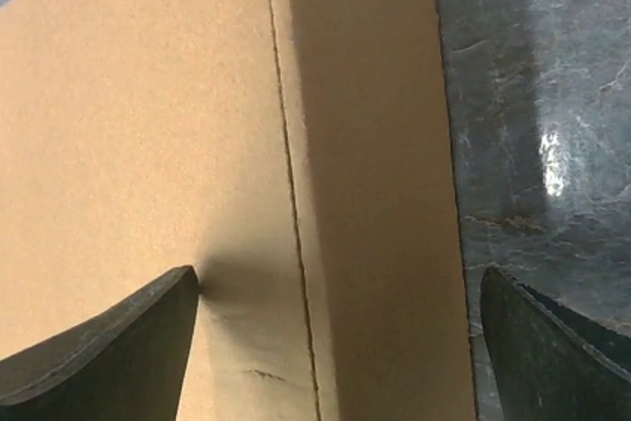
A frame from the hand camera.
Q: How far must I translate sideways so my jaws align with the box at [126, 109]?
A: Left 6.0 cm.
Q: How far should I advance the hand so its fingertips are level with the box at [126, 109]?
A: Approximately 4.5 cm.
